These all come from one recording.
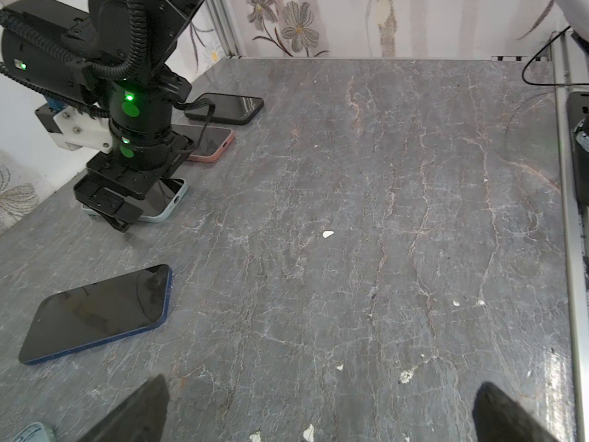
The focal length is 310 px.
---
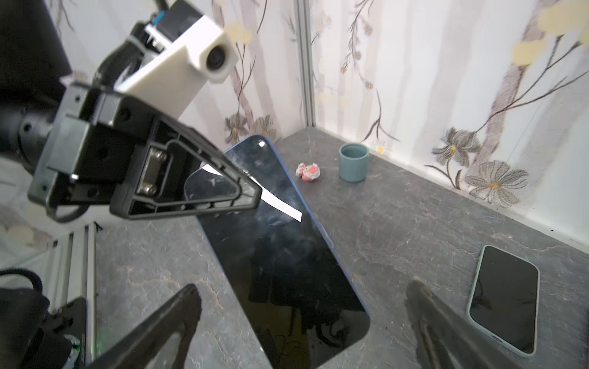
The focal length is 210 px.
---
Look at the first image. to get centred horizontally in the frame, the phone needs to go right.
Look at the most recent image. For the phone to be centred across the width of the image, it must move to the left.
